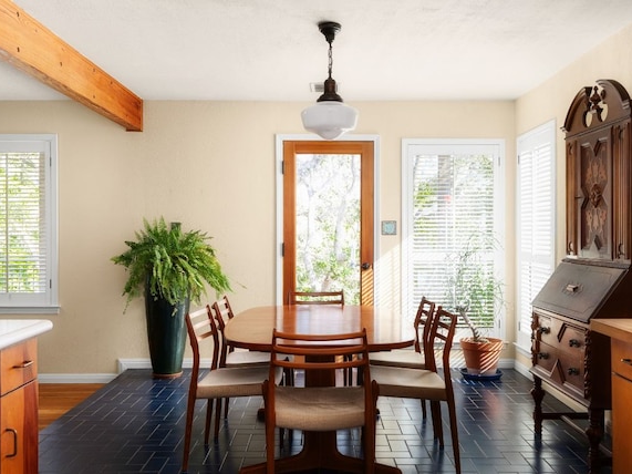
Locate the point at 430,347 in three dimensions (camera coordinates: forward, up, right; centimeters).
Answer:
(339, -65, 67)

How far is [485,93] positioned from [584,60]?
1212 mm

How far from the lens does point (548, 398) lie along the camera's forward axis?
178 inches

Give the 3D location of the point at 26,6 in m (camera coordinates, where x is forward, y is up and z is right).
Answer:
(3.30, 1.30, -1.64)

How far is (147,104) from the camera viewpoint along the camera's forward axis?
5.54 metres

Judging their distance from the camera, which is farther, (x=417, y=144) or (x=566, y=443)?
(x=417, y=144)

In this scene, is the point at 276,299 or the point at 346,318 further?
the point at 276,299

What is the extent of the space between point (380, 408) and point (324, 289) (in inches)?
61.4

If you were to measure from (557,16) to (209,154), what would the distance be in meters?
3.30

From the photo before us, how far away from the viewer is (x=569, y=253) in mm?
3726

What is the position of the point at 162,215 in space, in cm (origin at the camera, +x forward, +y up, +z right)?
(552, 21, -146)

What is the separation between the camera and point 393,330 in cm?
320

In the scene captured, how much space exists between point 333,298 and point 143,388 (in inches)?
76.1

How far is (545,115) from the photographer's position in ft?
15.7

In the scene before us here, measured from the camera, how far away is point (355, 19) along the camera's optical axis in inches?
136

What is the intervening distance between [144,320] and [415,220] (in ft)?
9.04

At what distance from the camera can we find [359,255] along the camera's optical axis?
18.3 ft

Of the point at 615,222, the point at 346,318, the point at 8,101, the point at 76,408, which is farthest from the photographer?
the point at 8,101

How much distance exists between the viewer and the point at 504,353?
553 centimetres

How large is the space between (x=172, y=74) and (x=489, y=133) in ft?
9.71

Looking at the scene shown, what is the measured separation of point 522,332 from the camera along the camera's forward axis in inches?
208

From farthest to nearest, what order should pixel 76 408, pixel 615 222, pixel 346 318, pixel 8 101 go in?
pixel 8 101
pixel 76 408
pixel 346 318
pixel 615 222

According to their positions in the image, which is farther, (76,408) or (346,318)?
(76,408)
